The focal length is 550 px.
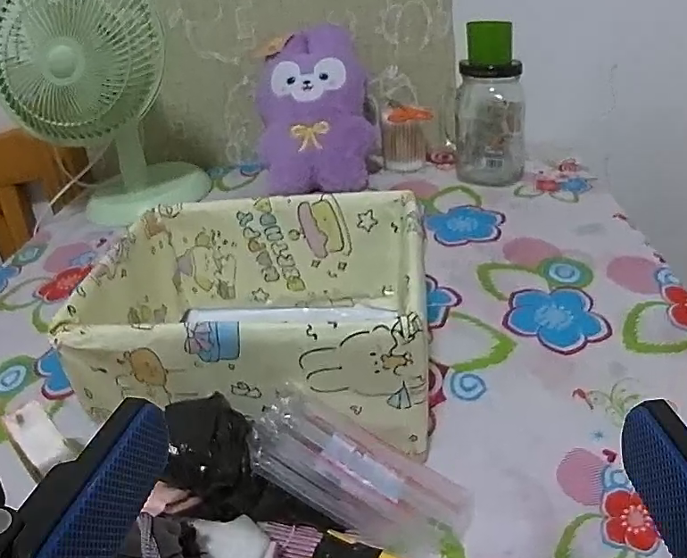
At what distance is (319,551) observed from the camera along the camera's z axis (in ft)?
0.726

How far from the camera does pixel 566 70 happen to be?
2.178ft

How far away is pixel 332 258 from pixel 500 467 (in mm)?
183

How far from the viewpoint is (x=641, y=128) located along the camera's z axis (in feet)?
2.267

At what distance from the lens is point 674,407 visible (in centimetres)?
28.8

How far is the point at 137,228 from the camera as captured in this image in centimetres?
36.4

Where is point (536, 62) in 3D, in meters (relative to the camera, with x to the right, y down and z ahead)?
(0.256, -0.289, 0.665)

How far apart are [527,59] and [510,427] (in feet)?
1.787

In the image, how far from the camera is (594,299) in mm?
398

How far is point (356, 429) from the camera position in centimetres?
24.5

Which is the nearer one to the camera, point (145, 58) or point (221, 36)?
point (145, 58)

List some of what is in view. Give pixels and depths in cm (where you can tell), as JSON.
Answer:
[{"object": "clear plastic packet", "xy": [361, 476]}, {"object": "yellow cartoon-print box", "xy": [255, 350], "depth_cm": 24.9}]

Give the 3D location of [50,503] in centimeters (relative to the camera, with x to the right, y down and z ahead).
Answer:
(-4.8, 3.6, 7.4)

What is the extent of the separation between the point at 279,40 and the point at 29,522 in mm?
677

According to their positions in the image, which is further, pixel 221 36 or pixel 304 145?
pixel 221 36

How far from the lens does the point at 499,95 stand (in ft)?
1.839

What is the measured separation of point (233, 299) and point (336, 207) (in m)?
0.108

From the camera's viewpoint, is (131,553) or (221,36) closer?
(131,553)
